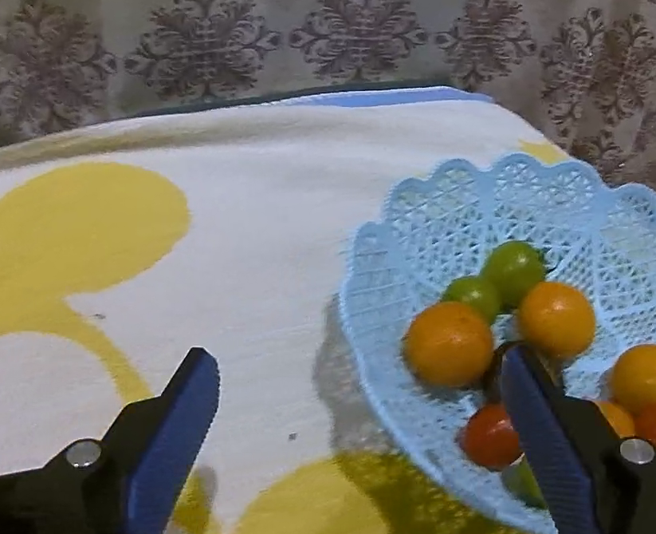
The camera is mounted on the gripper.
(1) Assess if the spot at column 292, row 296 is at a larger distance from the camera than the spot at column 496, row 354. Return JSON.
Solution: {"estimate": true}
(2) What is the distance between the camera and the spot at column 213, row 188? Use cm. Return JSON.
Solution: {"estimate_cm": 31.9}
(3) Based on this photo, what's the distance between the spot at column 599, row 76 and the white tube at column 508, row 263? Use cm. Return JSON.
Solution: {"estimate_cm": null}
(4) Camera-to-basket at column 645, row 218 range? Use cm. Return JSON.
Solution: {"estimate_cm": 24.3}
